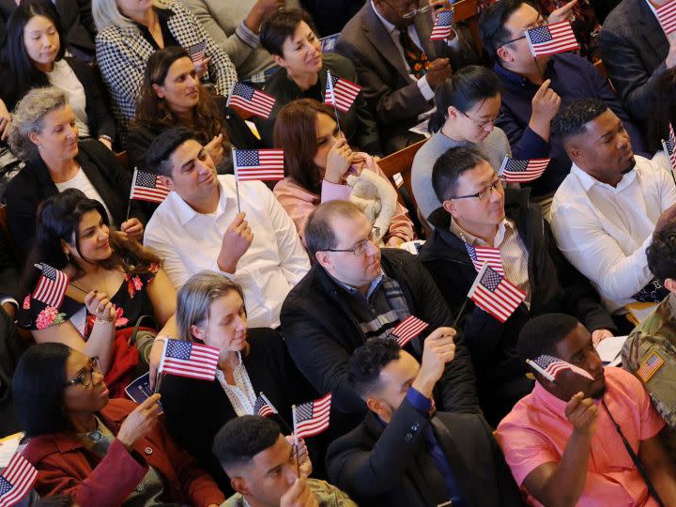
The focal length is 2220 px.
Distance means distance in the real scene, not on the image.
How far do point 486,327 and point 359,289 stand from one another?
47cm

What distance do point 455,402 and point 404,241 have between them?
7.35ft

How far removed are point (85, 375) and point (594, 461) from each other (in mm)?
1728

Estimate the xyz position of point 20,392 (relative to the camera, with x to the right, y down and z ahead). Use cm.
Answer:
(-100, 44, 703)

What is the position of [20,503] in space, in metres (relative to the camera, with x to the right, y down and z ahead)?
(-0.95, 0.75, 6.64)

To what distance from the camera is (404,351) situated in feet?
21.4

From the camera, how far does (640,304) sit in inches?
325

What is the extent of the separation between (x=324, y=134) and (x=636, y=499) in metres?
3.34

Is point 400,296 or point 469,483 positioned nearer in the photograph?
point 469,483

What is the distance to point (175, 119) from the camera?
10235mm

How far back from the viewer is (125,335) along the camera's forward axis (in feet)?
28.0

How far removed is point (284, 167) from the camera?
960 centimetres

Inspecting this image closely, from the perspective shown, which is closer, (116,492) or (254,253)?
(116,492)

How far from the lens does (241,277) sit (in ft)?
28.8

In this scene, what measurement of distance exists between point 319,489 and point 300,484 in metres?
0.34

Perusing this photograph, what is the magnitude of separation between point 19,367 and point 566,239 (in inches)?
91.8

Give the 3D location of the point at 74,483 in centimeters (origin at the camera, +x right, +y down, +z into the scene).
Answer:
(-81, 71, 686)

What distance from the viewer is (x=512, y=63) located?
402 inches

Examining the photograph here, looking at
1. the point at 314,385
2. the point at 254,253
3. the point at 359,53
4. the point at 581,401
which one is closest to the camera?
the point at 581,401

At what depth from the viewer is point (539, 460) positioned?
618 cm

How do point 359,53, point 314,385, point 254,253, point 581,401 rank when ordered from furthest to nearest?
point 359,53 > point 254,253 > point 314,385 > point 581,401

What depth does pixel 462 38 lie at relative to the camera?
1158 centimetres

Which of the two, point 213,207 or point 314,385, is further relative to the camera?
point 213,207
